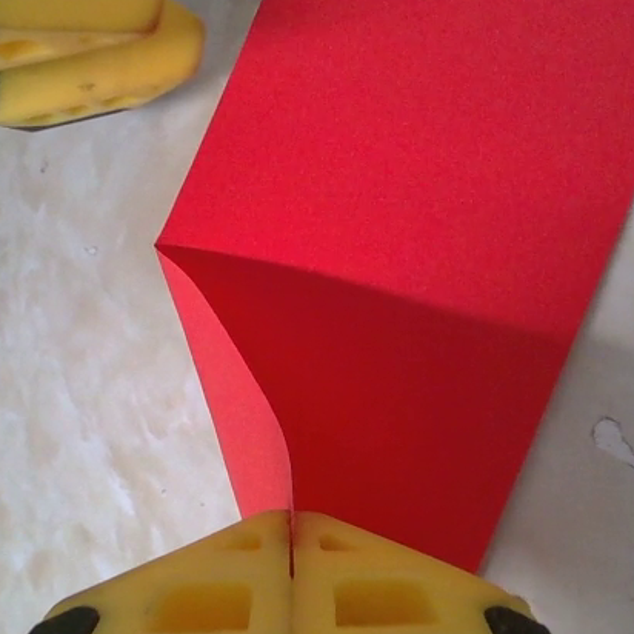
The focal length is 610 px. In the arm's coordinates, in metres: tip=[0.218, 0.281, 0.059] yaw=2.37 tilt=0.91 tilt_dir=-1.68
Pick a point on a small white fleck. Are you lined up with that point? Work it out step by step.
Small white fleck: at (608, 433)
Spot straight below the gripper: (415, 520)
Gap right in the image ≈ 0.037 m
Gap up in the image ≈ 0.018 m
Image right, in the arm's axes = (cos(yaw), sin(yaw)) = (cos(2.37), sin(2.37)) = (-0.717, 0.697)
Image up, in the arm's axes = (-sin(yaw), cos(yaw)) = (-0.697, -0.717)
Move = gap right × image right + gap up × image up = 0.037 × (-0.717, 0.697) + 0.018 × (-0.697, -0.717) = (-0.039, 0.013) m
New position = tip + move = (0.218, 0.281) + (-0.039, 0.013) = (0.179, 0.294) m
Length of the move = √((-0.039)² + 0.013²) = 0.041 m
Lined up (within 0.02 m)? 0.041 ≥ 0.02, so no
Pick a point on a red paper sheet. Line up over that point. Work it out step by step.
Red paper sheet: at (388, 239)
Spot straight below the gripper: (415, 520)
Gap right in the image ≈ -0.004 m
Gap up in the image ≈ 0.063 m
Image right, in the arm's axes = (cos(yaw), sin(yaw)) = (cos(2.37), sin(2.37)) = (-0.717, 0.697)
Image up, in the arm's axes = (-sin(yaw), cos(yaw)) = (-0.697, -0.717)
Move = gap right × image right + gap up × image up = -0.004 × (-0.717, 0.697) + 0.063 × (-0.697, -0.717) = (-0.041, -0.048) m
New position = tip + move = (0.218, 0.281) + (-0.041, -0.048) = (0.177, 0.233) m
Length of the move = √((-0.041)² + (-0.048)²) = 0.063 m
Already lined up (within 0.02 m)? 0.063 ≥ 0.02, so no
